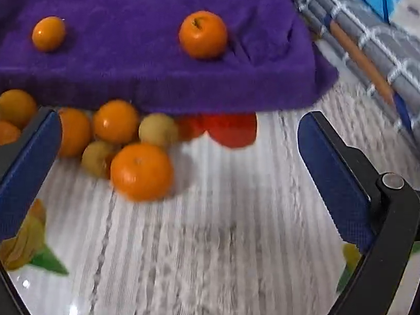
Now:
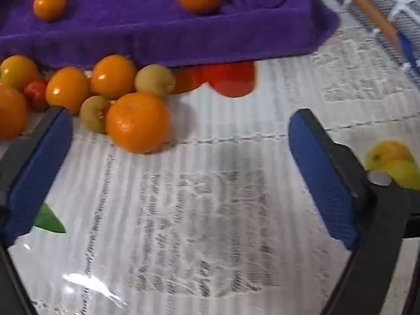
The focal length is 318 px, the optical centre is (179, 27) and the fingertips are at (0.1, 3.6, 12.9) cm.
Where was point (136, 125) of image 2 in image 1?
[139, 177]
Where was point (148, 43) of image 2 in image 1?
[152, 91]
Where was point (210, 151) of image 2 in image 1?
[210, 202]
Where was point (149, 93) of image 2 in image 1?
[153, 144]
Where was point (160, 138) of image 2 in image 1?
[162, 188]
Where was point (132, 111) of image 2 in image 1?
[136, 163]
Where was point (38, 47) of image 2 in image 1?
[37, 82]
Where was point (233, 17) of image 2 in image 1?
[238, 71]
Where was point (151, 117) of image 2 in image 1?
[154, 168]
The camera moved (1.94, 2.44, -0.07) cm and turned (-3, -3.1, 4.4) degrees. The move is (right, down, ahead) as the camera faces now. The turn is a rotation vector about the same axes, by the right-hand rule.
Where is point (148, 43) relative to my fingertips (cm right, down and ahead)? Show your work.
Same point in image 1: (152, 91)
Lens distortion: small
With the camera's turn undone = (152, 91) rotated by (3, 3.1, -4.4) degrees = (174, 75)
Parallax in y = 75 - 43 = 32 px
Pixels from centre = 75 - 27 = 48 px
Depth = (focal length · move down - pixels from centre · move ahead) / parallax = (318 · 2.44 - 48 · (-0.07)) / 32 = (775.92 - (-3.36)) / 32 = 779.28 / 32 = 24.4 cm
Right of the camera = (x - centre x) · depth / focal length = (148 - 179) · 24.4 / 318 = -2.4 cm
Down from the camera = (y - centre y) · depth / focal length = (43 - 27) · 24.4 / 318 = 1.2 cm
From the fingertips = (right, down, depth) - fingertips = (-2.4, 1.2, 24.4) - (0.1, 3.6, 12.9) = (-2.5, -2.4, 11.5) cm
Between the fingers? no
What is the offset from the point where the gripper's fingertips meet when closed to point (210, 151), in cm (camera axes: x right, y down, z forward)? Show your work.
Same point in image 1: (210, 202)
Lens distortion: too large to triangulate
Depth ≈ 18.9 cm
Right of the camera ≈ 2.0 cm
Down from the camera ≈ 7.9 cm
From the fingertips = (right, down, depth) - fingertips = (2.0, 7.9, 18.9) - (0.1, 3.6, 12.9) = (1.9, 4.3, 6.0) cm
Between the fingers? no
